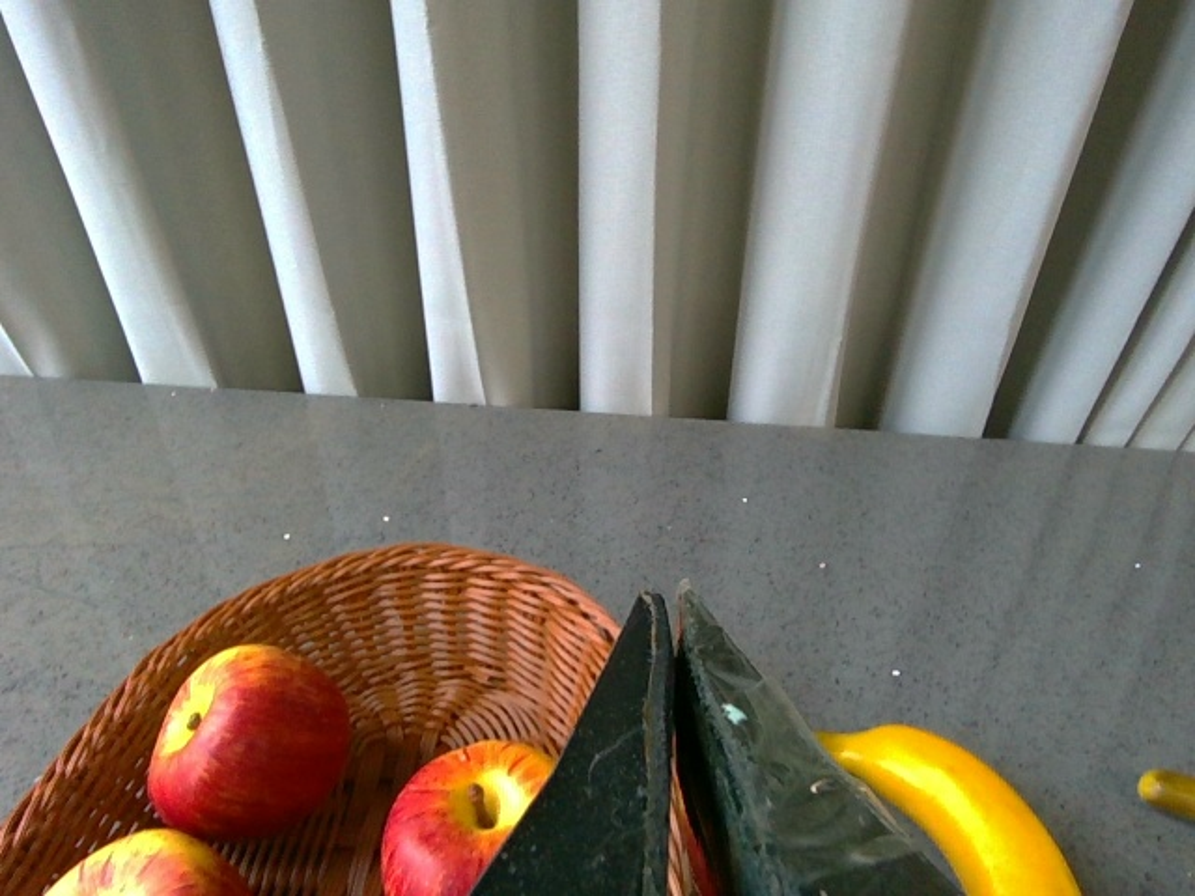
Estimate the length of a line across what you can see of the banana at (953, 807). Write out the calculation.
Actual size: about 3.9 cm
Opposite edges: (928, 833), (992, 770)
Apparent size = sqrt((992 - 928)^2 + (833 - 770)^2) = 90 px
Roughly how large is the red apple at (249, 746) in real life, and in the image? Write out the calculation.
Actual size: about 7.5 cm
Opposite edges: (167, 716), (339, 779)
Apparent size = sqrt((339 - 167)^2 + (779 - 716)^2) = 183 px
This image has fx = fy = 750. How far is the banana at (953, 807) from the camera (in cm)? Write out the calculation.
Depth = focal length * actual size / apparent size = 750 * 3.9 / 90 = 32.5 cm
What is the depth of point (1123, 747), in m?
0.38
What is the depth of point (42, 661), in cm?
41.9
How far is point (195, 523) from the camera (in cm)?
52.6
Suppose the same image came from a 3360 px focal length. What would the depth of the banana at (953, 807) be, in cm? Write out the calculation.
Depth = focal length * actual size / apparent size = 3360 * 3.9 / 90 = 145.6 cm
